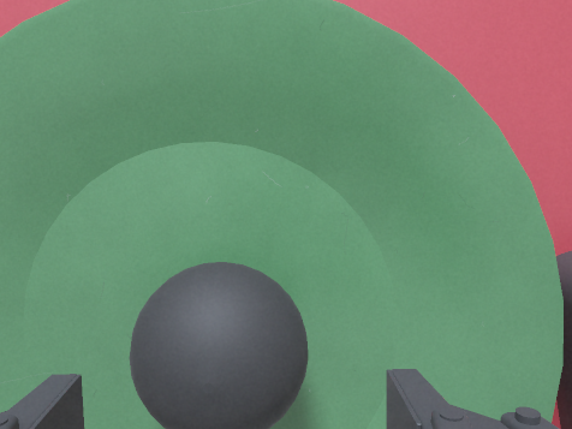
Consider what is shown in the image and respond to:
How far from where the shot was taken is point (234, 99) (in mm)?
182

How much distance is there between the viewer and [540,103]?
0.193 metres

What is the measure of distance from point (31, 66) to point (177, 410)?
4.77 inches

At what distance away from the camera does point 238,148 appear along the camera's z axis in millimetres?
189

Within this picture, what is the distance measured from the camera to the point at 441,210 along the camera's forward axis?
7.25 inches

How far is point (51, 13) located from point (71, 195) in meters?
0.063

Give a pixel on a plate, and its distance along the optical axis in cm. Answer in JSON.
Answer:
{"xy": [192, 172], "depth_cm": 19.0}

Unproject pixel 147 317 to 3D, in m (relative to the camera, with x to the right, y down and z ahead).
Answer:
(-0.041, 0.031, 0.152)

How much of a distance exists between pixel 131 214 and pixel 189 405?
0.259 ft

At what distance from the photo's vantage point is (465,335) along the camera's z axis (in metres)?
0.190

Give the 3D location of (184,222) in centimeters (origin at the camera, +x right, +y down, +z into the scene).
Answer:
(-3.8, 0.3, 19.2)

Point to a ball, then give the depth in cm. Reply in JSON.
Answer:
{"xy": [219, 353], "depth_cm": 14.0}

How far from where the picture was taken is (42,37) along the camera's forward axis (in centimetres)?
16.9

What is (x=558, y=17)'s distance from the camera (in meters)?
0.190

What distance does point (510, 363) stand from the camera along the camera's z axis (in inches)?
7.31

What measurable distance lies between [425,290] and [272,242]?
5.9cm
